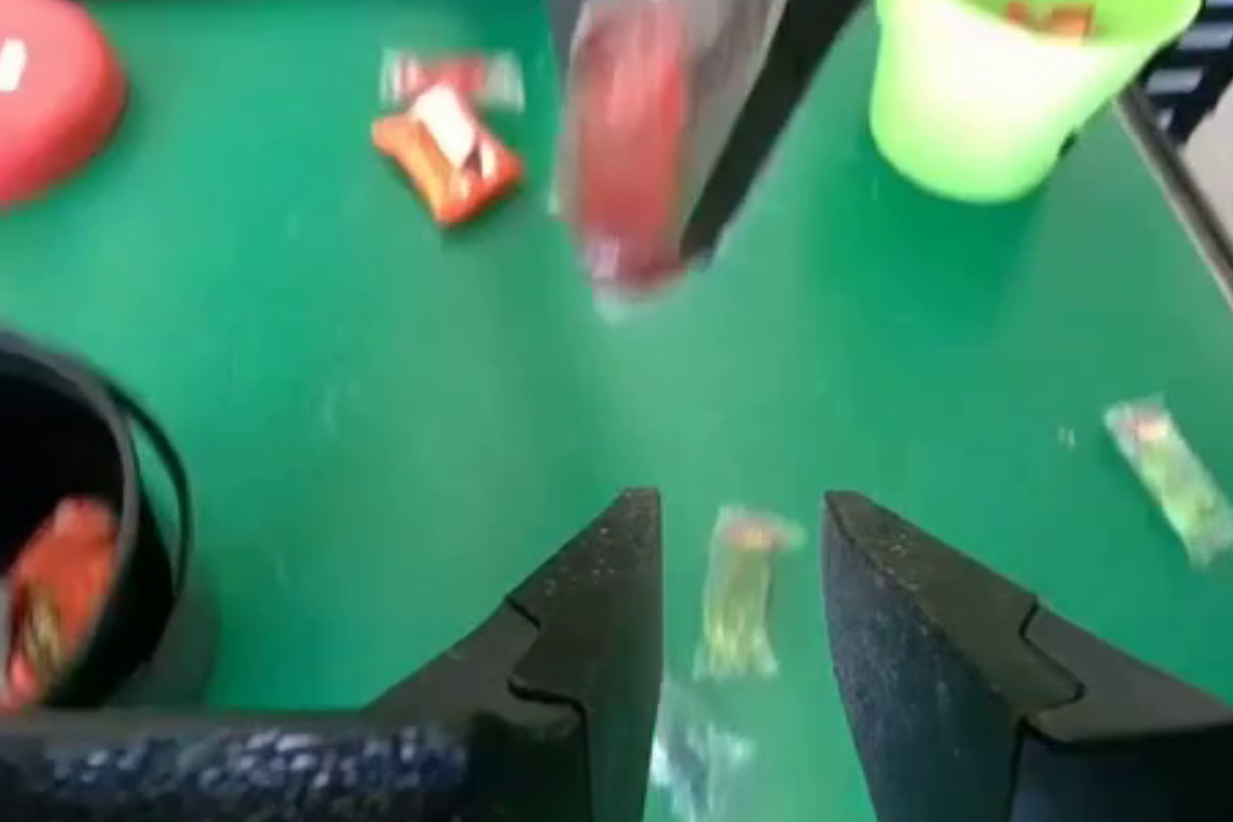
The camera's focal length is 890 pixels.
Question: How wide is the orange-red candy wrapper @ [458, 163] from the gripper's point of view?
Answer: 5 centimetres

